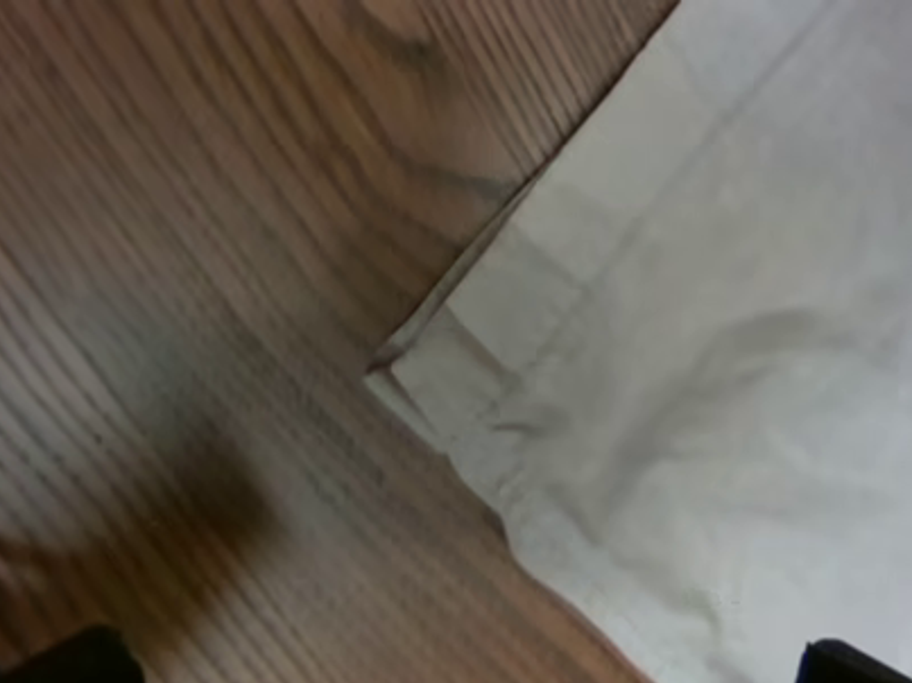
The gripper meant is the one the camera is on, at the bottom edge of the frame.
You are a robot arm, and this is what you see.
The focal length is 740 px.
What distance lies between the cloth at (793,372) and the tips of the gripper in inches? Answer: 5.8
